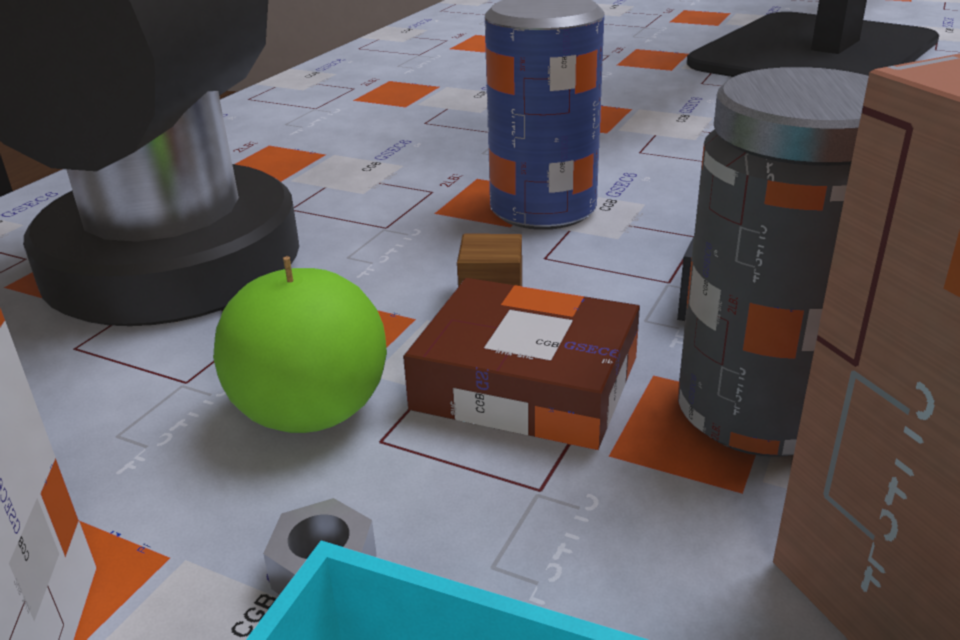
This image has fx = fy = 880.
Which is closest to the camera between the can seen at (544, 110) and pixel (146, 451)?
pixel (146, 451)
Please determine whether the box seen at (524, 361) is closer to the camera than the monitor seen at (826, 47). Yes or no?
Yes
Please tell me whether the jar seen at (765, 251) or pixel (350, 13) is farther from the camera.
pixel (350, 13)
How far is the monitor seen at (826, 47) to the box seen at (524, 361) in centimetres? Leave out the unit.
58.4
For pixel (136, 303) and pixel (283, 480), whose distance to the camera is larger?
pixel (136, 303)
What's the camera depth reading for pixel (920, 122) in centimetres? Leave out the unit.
20.3
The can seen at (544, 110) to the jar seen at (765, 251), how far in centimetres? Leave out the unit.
21.6
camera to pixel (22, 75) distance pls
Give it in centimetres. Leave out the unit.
39.3
